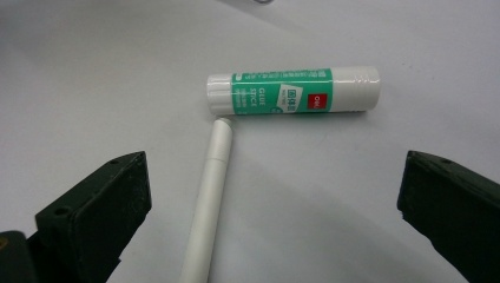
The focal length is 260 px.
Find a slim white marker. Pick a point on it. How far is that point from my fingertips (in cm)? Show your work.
Where the fingertips would meet: at (269, 156), depth ≈ 11.2 cm
Slim white marker: at (203, 228), depth ≈ 12.4 cm
Ahead = object depth - fingertip depth = 12.4 - 11.2 = 1.2 cm
Right of the fingertips ≈ -3.1 cm
Down from the fingertips ≈ 3.5 cm
Straight-line distance = √(ahead² + right² + down²) = √(1.2² + (-3.1)² + 3.5²) = 4.8 cm
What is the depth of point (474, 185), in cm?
6.4
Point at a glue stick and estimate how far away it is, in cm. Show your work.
Position in the image: (334, 90)
Edge pixels: (207, 97), (379, 87)
Span in pixels = √((379 - 207)² + (97 - 87)²) = 172 px
Physical span ≈ 9.6 cm
Distance = focal length × physical span / span in pixels = 260 × 9.6 / 172 = 14.5 cm
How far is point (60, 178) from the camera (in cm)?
15.7
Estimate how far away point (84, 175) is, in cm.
15.7
